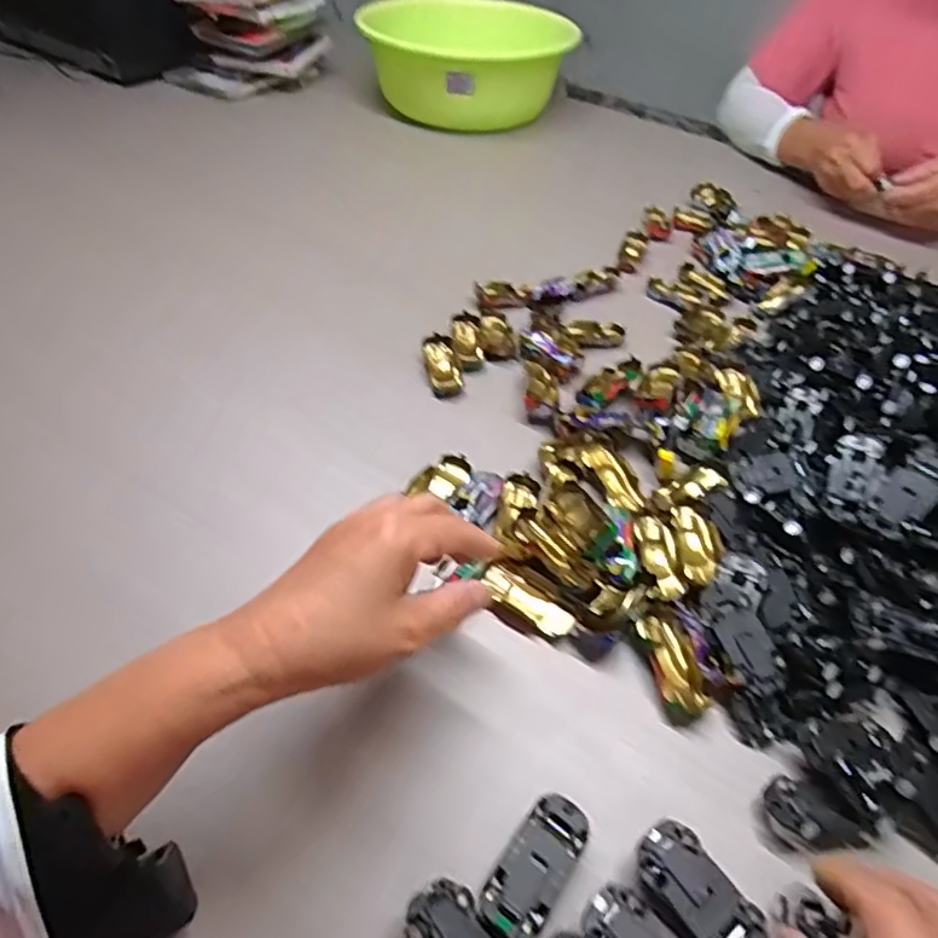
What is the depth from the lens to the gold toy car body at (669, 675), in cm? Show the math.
Edge pixels: (651, 610), (693, 724)
Real span across the line of sight ≈ 7.2 cm
Apparent span = √((693 − 651)² + (724 − 610)²) = 121 px
Focal length ≈ 690 px
Distance = focal length × real span / apparent span = 690 × 7.2 / 121 = 41.1 cm
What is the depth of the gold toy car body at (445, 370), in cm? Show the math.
Edge pixels: (432, 334), (453, 397)
Real span across the line of sight ≈ 5.8 cm
Apparent span = √((453 − 432)² + (397 − 334)²) = 66 px
Distance = focal length × real span / apparent span = 690 × 5.8 / 66 = 60.6 cm
